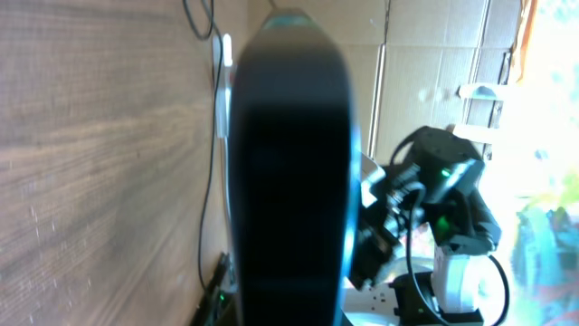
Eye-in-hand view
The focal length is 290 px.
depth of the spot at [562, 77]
94.3cm
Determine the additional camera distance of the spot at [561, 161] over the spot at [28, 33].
83.7cm
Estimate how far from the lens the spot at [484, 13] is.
90.0cm
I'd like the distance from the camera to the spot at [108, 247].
27.4cm
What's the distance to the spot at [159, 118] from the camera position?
36.9cm
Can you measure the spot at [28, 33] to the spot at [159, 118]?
18.3cm
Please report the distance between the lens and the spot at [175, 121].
41.3cm
